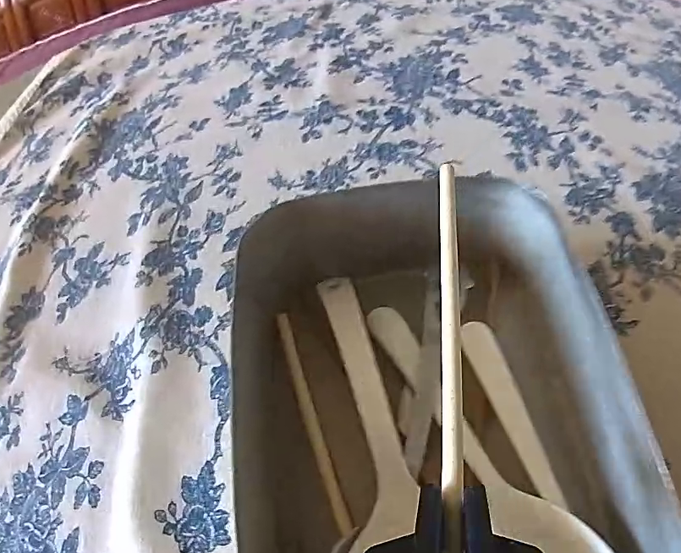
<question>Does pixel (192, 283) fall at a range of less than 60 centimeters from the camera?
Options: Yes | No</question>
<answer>Yes</answer>
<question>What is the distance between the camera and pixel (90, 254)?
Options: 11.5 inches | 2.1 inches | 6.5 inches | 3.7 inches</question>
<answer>11.5 inches</answer>
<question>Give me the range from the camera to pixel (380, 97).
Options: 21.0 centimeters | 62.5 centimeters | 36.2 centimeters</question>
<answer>36.2 centimeters</answer>
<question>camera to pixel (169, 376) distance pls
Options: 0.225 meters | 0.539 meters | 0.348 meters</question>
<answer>0.225 meters</answer>
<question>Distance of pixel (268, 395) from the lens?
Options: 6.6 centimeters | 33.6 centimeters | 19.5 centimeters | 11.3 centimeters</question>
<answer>19.5 centimeters</answer>
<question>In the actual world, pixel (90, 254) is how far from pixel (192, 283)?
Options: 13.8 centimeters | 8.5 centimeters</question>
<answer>8.5 centimeters</answer>
